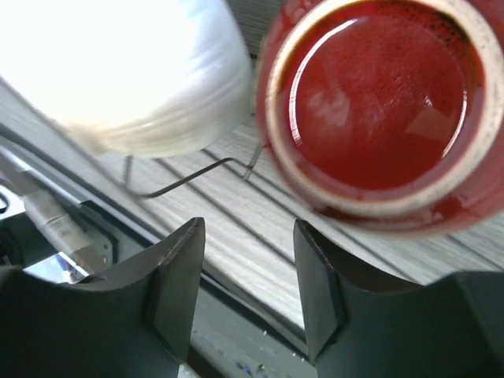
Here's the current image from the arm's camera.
Is the red bowl @ (x=380, y=104) less than 20cm away from the gripper tips or not?
Yes
